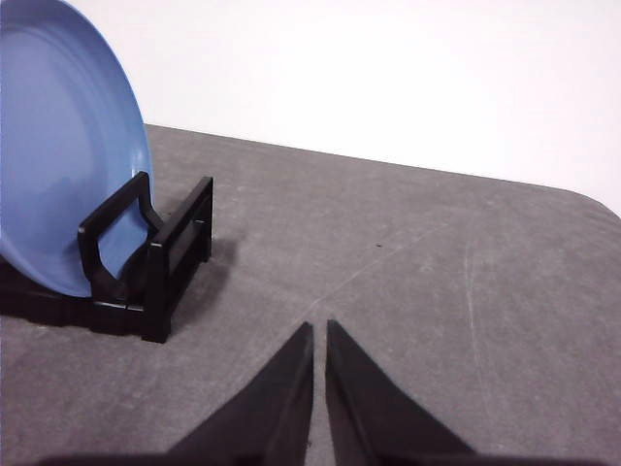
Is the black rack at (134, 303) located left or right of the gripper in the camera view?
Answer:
left
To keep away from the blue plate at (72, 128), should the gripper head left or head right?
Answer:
right
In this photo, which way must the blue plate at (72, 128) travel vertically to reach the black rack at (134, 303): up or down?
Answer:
down
